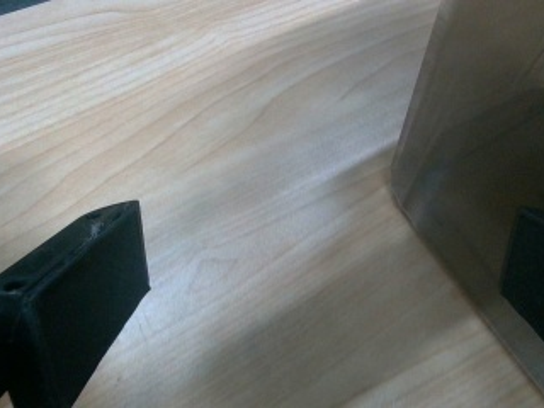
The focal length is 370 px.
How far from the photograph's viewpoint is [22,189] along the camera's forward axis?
167 millimetres

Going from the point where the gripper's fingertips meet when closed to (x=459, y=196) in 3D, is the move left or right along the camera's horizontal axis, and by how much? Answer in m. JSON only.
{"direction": "right", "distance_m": 0.042}

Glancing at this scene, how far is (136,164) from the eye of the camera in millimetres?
171

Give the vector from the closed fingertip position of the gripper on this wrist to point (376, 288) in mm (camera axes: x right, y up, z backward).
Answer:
(27, -26, -32)

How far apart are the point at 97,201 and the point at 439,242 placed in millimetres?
145

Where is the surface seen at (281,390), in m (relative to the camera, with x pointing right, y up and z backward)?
(0.003, -0.066, -0.130)

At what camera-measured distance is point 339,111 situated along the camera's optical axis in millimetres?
183

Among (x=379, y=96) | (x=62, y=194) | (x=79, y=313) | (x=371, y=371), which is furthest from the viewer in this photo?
(x=379, y=96)

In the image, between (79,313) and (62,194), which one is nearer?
(79,313)

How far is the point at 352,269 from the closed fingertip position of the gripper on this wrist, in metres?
0.04

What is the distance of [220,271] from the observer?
0.15 metres

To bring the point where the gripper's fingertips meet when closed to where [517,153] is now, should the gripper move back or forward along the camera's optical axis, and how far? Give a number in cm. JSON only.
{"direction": "back", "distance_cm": 3.0}

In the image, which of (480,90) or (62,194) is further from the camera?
(62,194)

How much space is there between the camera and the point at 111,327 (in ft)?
0.25

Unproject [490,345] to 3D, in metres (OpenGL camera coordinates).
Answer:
(0.082, -0.053, -0.134)

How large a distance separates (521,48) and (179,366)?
0.14 m

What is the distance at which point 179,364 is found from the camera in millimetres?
135

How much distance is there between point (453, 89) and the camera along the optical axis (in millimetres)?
92

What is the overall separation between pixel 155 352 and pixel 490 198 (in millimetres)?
123

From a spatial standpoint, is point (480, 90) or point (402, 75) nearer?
point (480, 90)

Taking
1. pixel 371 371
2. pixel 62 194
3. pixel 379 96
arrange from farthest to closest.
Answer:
pixel 379 96 → pixel 62 194 → pixel 371 371

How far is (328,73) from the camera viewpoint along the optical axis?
0.634 feet

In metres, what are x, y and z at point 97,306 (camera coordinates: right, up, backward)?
(-0.033, -0.020, -0.072)

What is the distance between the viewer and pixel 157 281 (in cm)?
14.8

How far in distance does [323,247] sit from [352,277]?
0.02m

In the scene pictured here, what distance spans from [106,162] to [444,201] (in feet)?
0.47

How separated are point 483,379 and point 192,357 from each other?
0.11 metres
